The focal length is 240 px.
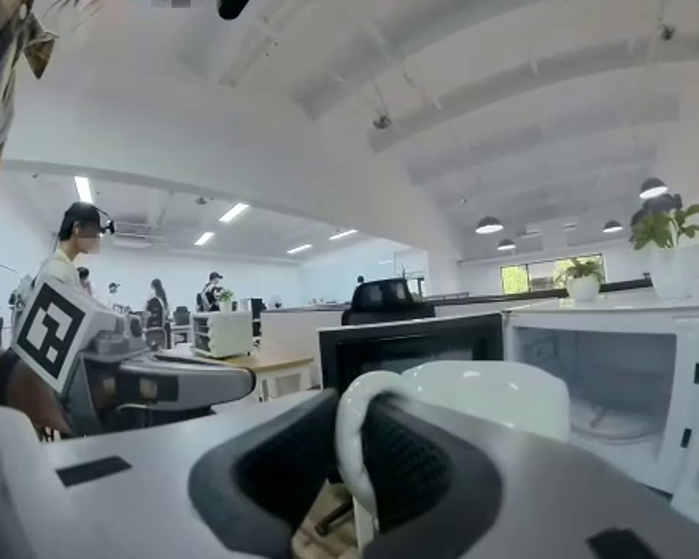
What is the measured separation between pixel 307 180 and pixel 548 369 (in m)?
3.225

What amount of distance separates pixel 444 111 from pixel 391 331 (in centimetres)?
388.6

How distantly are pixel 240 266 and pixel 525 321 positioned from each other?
6.051 metres

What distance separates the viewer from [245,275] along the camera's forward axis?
5.596 metres

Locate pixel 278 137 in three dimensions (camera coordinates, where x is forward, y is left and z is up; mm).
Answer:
(2687, 895, 1781)

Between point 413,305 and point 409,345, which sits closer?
point 409,345

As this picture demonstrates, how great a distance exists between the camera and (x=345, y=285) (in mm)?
5519

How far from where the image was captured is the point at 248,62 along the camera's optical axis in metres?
1.856

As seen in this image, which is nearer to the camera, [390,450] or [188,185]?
[390,450]

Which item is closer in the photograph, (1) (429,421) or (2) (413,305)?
(1) (429,421)

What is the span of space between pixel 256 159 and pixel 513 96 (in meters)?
3.612

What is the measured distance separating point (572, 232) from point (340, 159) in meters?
5.580

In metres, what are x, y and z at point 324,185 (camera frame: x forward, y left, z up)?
(3.300, 0.358, 1.360)

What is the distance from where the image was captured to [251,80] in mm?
2183

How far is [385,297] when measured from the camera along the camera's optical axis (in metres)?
1.280

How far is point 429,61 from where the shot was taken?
7.042ft

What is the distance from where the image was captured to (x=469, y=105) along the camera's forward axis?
9.080ft

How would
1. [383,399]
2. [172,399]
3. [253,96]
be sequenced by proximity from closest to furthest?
1. [383,399]
2. [172,399]
3. [253,96]

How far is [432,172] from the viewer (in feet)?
14.387

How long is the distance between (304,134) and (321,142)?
1.047ft

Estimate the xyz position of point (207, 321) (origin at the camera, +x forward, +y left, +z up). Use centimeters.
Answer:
(123.3, 80.1, -23.8)

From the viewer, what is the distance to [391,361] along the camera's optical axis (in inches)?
16.12

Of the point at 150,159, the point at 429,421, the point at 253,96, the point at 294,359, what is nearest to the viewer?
the point at 429,421
